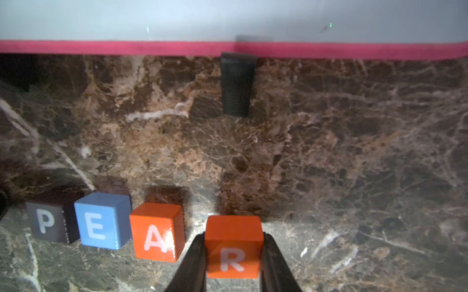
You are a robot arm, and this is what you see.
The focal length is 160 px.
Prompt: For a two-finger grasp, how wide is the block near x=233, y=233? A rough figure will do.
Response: 3 centimeters

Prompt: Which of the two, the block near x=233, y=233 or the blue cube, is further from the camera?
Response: The blue cube

